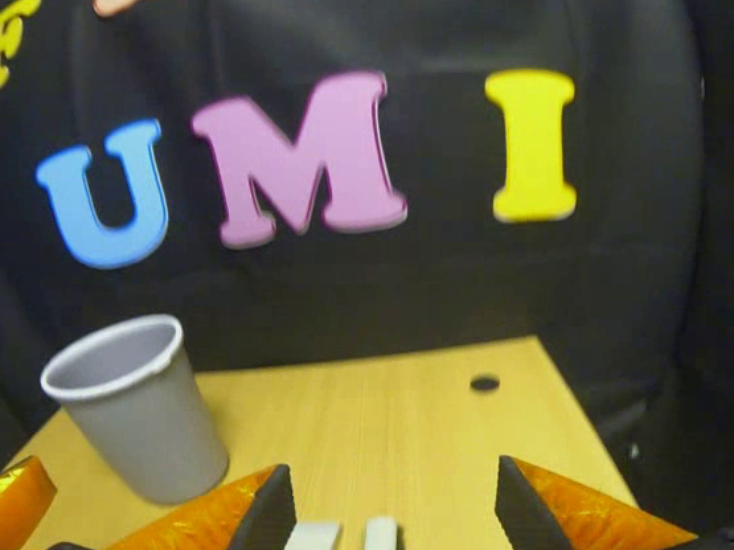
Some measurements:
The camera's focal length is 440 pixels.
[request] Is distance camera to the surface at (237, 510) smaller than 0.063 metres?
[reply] no
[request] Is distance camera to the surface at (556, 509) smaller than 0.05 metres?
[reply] no
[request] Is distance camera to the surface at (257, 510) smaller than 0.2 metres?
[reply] yes
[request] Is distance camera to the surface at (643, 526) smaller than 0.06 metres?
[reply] no
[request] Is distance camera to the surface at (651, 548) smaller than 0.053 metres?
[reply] no
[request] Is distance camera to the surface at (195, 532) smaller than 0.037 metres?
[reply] no
